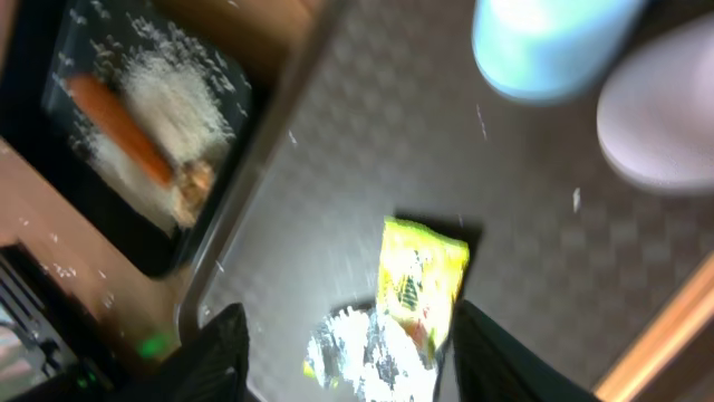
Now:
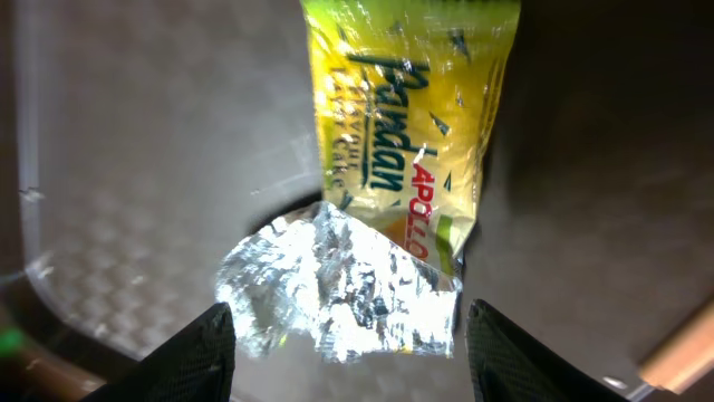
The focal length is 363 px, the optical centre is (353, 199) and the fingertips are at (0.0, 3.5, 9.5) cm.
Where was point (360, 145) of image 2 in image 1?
[399, 285]
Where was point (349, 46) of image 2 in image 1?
[402, 242]
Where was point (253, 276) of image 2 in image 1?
[329, 341]
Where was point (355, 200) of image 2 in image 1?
[392, 311]
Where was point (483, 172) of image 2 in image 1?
[459, 308]
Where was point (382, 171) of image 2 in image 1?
[407, 299]
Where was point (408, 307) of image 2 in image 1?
[408, 374]
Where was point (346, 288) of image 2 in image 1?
[378, 359]
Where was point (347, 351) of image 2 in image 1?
[371, 399]
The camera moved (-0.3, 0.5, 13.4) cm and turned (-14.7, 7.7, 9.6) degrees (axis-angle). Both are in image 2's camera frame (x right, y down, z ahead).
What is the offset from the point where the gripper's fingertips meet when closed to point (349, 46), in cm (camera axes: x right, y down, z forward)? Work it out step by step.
Same point in image 1: (402, 242)
Lens distortion: small
Corrected for the turn = (402, 242) rotated by (14.7, -7.7, -9.6) degrees = (352, 144)
Disparity in y = 144 - 46 = 98 px
Pixels from centre = 144 - 199 = -55 px
Depth = (focal length * move down - pixels from centre * move ahead) / disparity = (363 * 0.5 - (-55) * 13.4) / 98 = (181.5 - (-737)) / 98 = 918.5 / 98 = 9.4 cm
Right of the camera = (x - centre x) * depth / focal length = (349 - 353) * 9.4 / 363 = -0.1 cm
Down from the camera = (y - centre y) * depth / focal length = (46 - 199) * 9.4 / 363 = -4.0 cm
Offset = (right, down, depth) - fingertips = (-0.1, -4.0, 9.4) - (0.0, 3.5, 9.5) = (-0.1, -7.5, -0.1) cm
Would closing now pinch that exact spot? no
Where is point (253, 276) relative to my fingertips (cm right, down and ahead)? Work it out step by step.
Same point in image 1: (329, 341)
Lens distortion: small
Corrected for the turn = (329, 341) rotated by (14.7, -7.7, -9.6) degrees = (298, 249)
Disparity in x = 298 - 253 = 45 px
Pixels from centre = 298 - 353 = -55 px
Depth = (focal length * move right - pixels from centre * move ahead) / disparity = (363 * (-0.3) - (-55) * 13.4) / 45 = (-108.9 - (-737)) / 45 = 628.1 / 45 = 14.0 cm
Right of the camera = (x - centre x) * depth / focal length = (253 - 353) * 14.0 / 363 = -3.9 cm
Down from the camera = (y - centre y) * depth / focal length = (276 - 199) * 14.0 / 363 = 3.0 cm
Offset = (right, down, depth) - fingertips = (-3.9, 3.0, 14.0) - (0.0, 3.5, 9.5) = (-3.9, -0.5, 4.5) cm
Would closing now pinch that exact spot? no
